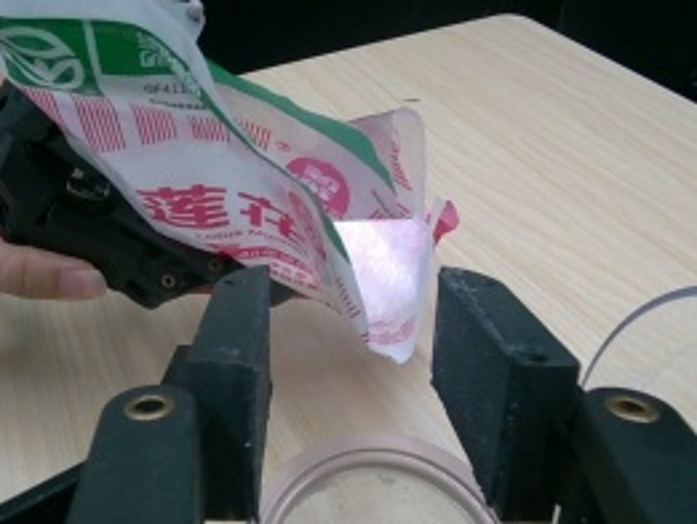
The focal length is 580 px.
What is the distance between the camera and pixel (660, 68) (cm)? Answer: 149.5 cm
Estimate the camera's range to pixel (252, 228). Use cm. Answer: 18.1 cm
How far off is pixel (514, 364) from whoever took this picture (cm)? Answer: 7.6 cm
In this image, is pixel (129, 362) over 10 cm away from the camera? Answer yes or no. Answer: yes
